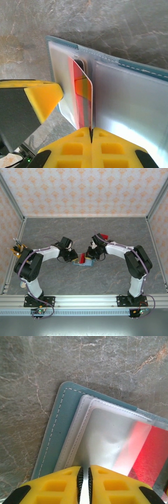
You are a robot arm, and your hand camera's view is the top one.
In camera coordinates, the red card at [84, 94] has a depth of 11 centimetres.
Ranking the spot at pixel [10, 52] and the spot at pixel [75, 90] by depth, the farther comes out as the spot at pixel [10, 52].
The spot at pixel [1, 24] sits 22 centimetres from the camera.
Measured from the camera, the spot at pixel [37, 35] is 17 centimetres away.
The camera sees the spot at pixel [2, 148] at a depth of 13 centimetres.
